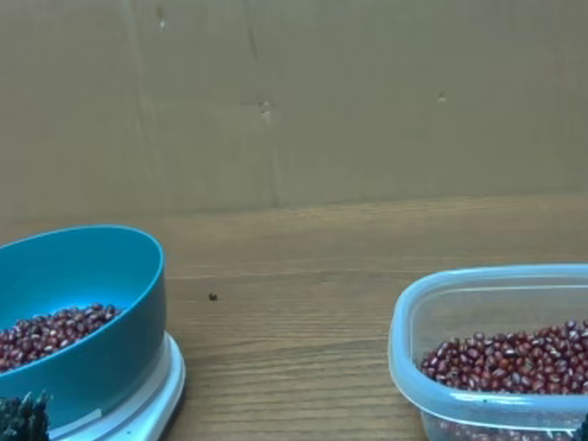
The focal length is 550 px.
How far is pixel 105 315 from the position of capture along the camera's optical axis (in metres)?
0.397

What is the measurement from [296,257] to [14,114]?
405 millimetres

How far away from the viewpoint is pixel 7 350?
357mm

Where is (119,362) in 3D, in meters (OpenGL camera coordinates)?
(-0.095, -0.077, -0.300)

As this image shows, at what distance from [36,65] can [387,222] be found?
1.450 ft

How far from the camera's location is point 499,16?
527 millimetres

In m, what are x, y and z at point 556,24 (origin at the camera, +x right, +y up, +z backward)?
(0.255, 0.190, -0.519)

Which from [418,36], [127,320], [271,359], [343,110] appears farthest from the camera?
[343,110]

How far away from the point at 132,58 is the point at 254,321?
0.348 m

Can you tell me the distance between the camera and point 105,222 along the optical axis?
0.691 meters

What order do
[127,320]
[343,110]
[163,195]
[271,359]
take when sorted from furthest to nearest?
[163,195] > [343,110] > [271,359] > [127,320]

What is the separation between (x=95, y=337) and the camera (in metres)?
0.279

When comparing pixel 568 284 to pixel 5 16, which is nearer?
pixel 568 284

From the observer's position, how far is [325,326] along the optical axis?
427 millimetres

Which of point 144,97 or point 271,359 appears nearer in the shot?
point 271,359

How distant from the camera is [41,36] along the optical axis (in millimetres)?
630

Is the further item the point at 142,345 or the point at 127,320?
the point at 142,345

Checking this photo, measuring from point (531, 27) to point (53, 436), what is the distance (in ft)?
1.720

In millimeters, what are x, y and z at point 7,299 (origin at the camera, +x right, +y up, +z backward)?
(-204, -57, -397)

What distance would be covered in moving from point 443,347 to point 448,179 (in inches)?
11.97

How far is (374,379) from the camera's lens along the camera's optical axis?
14.38 inches

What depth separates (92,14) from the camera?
60.8cm

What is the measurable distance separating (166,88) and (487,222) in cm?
38.0
